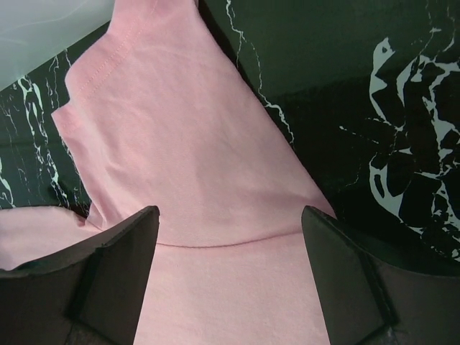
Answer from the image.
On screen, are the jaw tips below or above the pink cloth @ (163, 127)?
Below.

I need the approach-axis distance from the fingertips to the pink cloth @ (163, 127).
Approximately 2.8 in.

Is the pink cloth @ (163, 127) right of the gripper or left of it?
Left.

